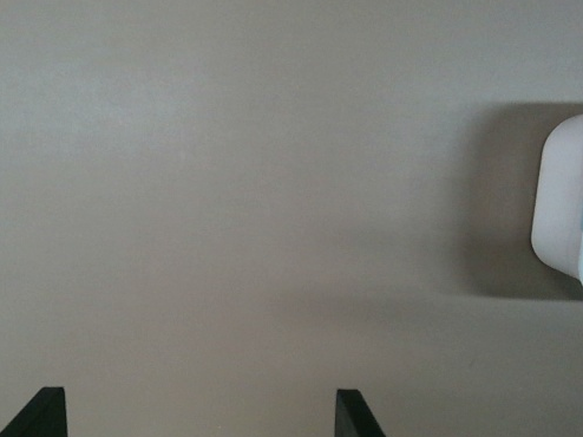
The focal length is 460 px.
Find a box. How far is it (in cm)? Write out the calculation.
Pixel: (567, 206)
Opposite edges: (567, 119), (567, 274)
Apparent size = 274 - 119 = 155 px
Physical size ≈ 18.1 cm
Distance from the camera = focal length · physical size / apparent size = 460 · 18.1 / 155 = 53.7 cm
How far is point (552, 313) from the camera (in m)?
0.62
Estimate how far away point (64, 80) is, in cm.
59.3
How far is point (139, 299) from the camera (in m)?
0.64
